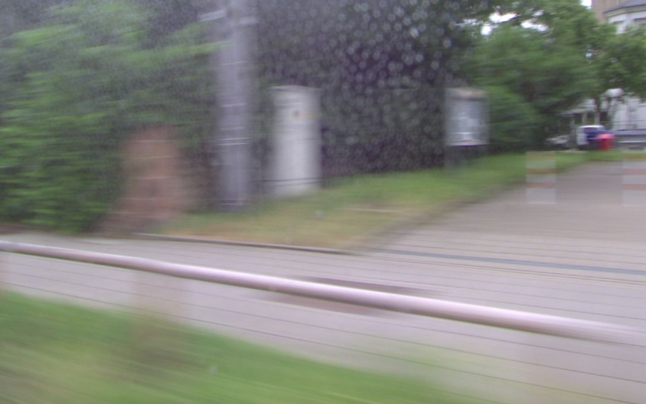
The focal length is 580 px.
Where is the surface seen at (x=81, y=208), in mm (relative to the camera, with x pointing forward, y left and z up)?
(9066, 3836, -94)

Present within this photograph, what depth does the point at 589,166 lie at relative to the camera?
23.9m

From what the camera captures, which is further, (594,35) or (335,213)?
(594,35)

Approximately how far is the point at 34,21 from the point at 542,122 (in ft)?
72.9

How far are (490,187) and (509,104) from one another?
39.5ft

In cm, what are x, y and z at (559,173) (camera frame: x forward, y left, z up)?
(2012, -805, 97)

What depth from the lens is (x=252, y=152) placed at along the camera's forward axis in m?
9.66

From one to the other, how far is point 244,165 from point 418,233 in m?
3.08

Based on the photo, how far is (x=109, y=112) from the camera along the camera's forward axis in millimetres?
8441

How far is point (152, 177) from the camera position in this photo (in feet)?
28.2

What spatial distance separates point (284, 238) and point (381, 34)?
20.2 feet

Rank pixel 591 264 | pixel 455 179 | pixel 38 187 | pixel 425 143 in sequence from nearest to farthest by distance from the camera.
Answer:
pixel 591 264, pixel 38 187, pixel 455 179, pixel 425 143

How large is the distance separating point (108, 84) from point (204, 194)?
2395 mm

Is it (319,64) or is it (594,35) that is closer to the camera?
(319,64)

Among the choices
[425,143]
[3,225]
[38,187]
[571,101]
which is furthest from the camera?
[571,101]

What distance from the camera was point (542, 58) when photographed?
28.5 meters

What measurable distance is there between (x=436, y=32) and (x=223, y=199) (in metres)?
8.51

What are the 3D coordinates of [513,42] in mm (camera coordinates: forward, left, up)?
(28549, -9388, 7551)

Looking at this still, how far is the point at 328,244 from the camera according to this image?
7.44 m

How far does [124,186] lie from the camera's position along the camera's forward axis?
887cm

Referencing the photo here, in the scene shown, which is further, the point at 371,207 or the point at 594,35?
the point at 594,35

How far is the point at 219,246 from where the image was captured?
25.4ft

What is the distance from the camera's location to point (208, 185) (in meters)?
10.2
